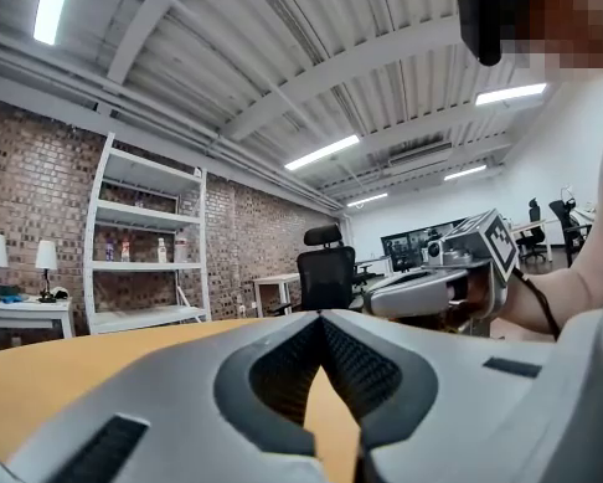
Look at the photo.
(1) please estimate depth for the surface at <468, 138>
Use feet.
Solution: Approximately 9.4 ft
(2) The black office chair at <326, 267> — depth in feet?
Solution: Approximately 5.0 ft
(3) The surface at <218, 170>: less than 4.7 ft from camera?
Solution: No
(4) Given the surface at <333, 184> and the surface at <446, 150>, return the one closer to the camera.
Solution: The surface at <446, 150>
